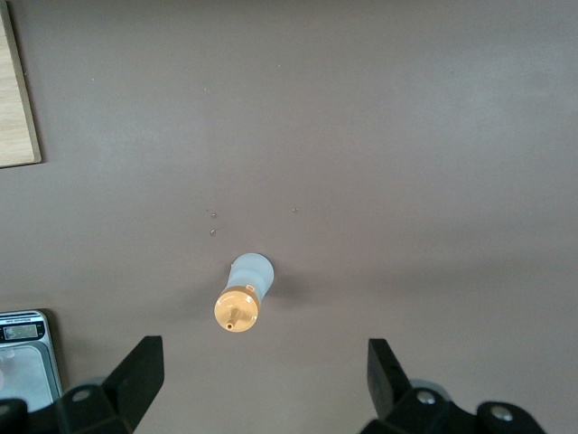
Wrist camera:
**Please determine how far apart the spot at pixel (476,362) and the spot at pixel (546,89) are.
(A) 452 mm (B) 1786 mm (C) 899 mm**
A

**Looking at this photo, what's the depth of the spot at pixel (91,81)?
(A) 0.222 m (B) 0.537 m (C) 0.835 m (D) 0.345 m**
B

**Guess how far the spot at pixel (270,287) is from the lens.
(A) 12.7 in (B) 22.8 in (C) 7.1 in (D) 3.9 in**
B

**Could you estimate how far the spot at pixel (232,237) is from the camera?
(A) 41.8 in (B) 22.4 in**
B

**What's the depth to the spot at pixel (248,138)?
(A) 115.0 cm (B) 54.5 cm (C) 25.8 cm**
B

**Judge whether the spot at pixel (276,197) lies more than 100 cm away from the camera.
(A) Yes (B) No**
B

